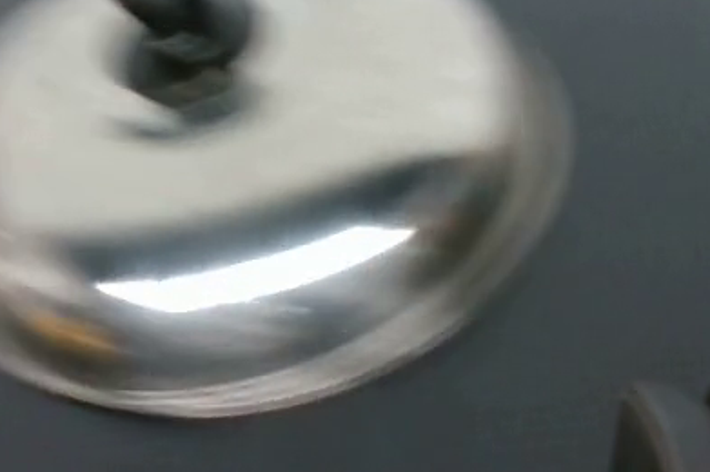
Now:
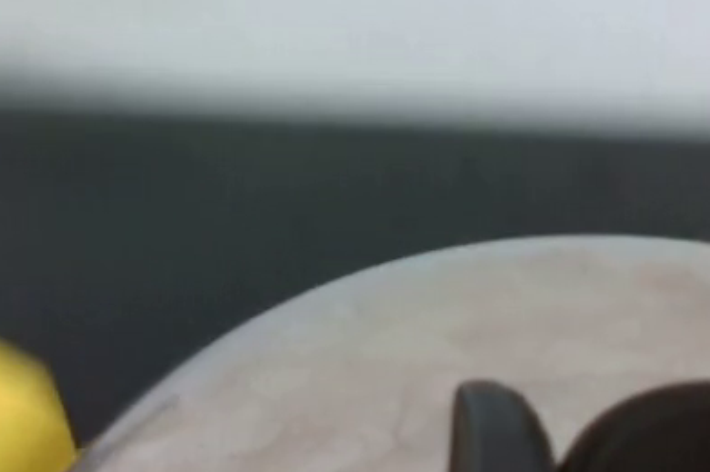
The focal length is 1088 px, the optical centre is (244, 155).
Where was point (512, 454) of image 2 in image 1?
on the gripper
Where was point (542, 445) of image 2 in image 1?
on the gripper
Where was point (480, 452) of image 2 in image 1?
on the gripper
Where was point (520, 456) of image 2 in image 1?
on the gripper
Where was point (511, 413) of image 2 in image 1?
on the gripper
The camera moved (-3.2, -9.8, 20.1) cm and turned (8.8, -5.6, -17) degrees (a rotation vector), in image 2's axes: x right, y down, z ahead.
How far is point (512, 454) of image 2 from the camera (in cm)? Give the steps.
Same point in image 1: it moves with the camera, so can't triangulate
Depth by eye ≈ 9.5 cm
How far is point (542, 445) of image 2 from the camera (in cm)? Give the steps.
Same point in image 1: it moves with the camera, so can't triangulate
Depth by eye ≈ 9.8 cm
